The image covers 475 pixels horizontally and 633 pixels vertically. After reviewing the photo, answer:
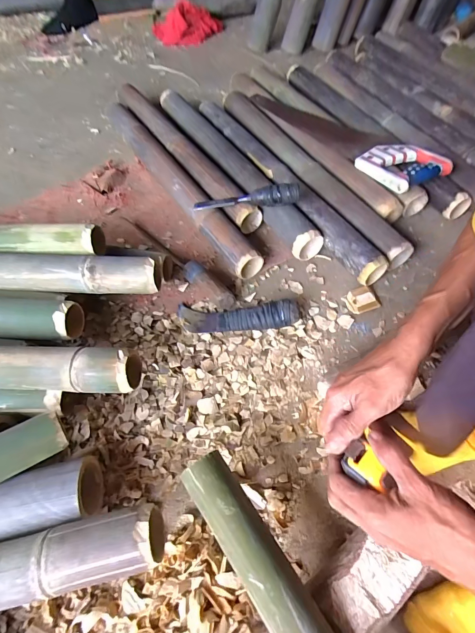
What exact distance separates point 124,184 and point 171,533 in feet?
2.294

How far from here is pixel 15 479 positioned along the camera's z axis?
1.298 ft

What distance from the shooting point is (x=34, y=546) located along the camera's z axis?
34.8cm

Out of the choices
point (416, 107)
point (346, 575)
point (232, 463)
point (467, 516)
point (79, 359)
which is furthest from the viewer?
point (416, 107)

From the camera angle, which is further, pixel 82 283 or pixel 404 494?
pixel 82 283

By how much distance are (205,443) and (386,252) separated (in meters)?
0.428

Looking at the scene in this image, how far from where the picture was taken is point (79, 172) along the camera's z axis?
83.4 centimetres

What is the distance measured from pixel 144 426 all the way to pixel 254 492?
0.595 ft

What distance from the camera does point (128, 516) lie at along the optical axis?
0.357 meters

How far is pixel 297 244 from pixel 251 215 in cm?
11.9

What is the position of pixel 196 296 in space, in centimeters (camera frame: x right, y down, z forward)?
(-7.4, -3.6, 61.3)

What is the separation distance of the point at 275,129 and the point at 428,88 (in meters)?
0.373

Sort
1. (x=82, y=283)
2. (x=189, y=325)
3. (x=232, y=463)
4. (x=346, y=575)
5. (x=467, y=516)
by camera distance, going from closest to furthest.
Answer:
(x=467, y=516)
(x=346, y=575)
(x=232, y=463)
(x=82, y=283)
(x=189, y=325)

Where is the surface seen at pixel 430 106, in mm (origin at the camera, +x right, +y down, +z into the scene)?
(436, -474, 768)

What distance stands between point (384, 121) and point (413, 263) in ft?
1.223

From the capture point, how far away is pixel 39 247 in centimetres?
54.8

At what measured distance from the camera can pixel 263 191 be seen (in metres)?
0.618

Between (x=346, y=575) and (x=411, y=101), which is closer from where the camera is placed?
(x=346, y=575)

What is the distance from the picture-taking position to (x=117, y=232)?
2.303ft

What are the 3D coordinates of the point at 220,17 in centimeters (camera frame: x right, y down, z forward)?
(-6.1, -107.9, 122.8)

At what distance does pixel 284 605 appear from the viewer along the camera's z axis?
1.034 feet

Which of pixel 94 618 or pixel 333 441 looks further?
pixel 94 618

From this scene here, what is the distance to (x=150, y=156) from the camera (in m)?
0.785
